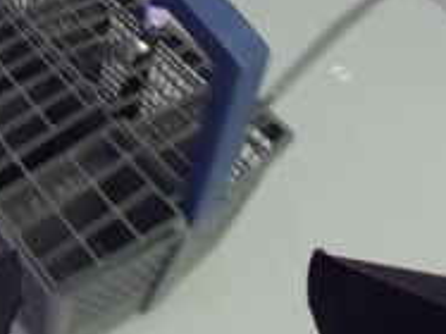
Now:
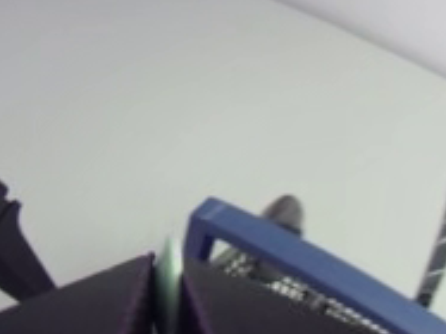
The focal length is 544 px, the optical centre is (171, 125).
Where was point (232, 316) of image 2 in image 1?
on the gripper
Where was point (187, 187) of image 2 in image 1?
out of view
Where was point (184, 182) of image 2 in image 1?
out of view
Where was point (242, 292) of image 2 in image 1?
on the gripper
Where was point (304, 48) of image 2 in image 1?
out of view
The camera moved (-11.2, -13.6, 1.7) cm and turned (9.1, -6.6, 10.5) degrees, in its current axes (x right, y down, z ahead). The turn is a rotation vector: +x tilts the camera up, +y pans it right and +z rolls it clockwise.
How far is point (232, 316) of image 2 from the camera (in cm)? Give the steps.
In image 1: it moves with the camera, so can't triangulate
Depth by eye ≈ 6.6 cm
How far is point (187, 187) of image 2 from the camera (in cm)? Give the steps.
In image 1: out of view, so can't triangulate
Depth by eye ≈ 55.6 cm
